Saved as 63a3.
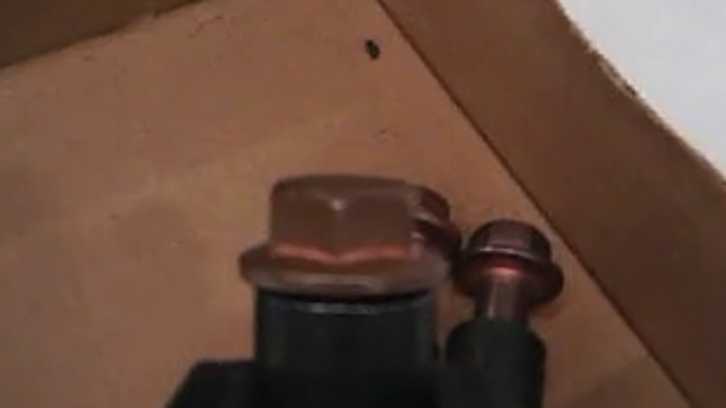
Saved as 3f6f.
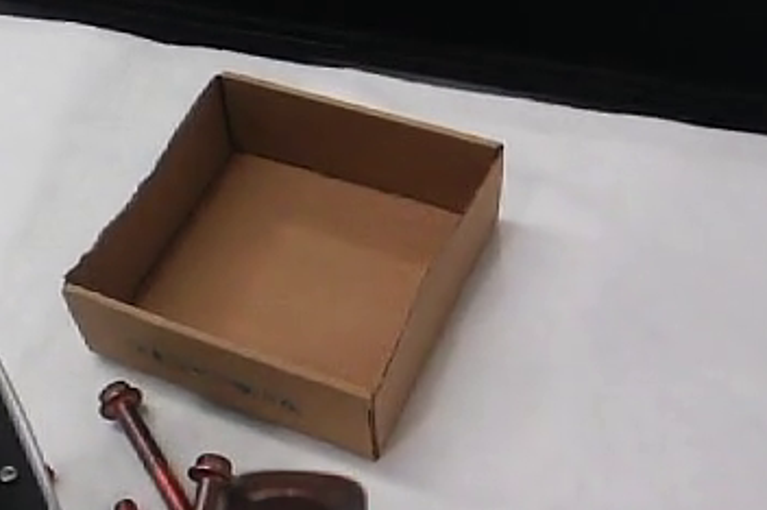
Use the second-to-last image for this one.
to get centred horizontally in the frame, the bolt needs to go left.
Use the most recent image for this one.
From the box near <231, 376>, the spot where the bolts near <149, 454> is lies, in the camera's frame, 3.6 centimeters left, 3.4 centimeters down and 0.6 centimeters forward.
